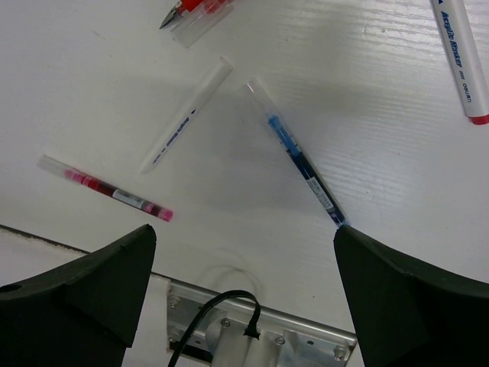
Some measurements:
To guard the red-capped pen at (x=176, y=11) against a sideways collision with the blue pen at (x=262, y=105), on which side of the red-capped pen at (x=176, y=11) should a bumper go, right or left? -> right
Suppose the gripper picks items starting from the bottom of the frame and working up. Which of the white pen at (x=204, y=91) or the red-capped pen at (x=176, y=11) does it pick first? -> the white pen
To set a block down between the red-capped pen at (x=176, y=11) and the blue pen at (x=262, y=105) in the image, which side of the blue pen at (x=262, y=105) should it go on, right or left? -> left
